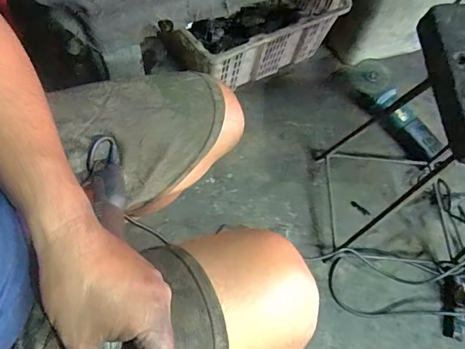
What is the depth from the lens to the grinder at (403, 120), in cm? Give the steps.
Edges: (356, 65), (427, 162)
Real size across the view ≈ 30.3 cm
Size in the image = √((427 - 356)² + (162 - 65)²) = 120 px
Focal length ≈ 420 px
Depth = focal length × real size / size in the image = 420 × 30.3 / 120 = 106.0 cm
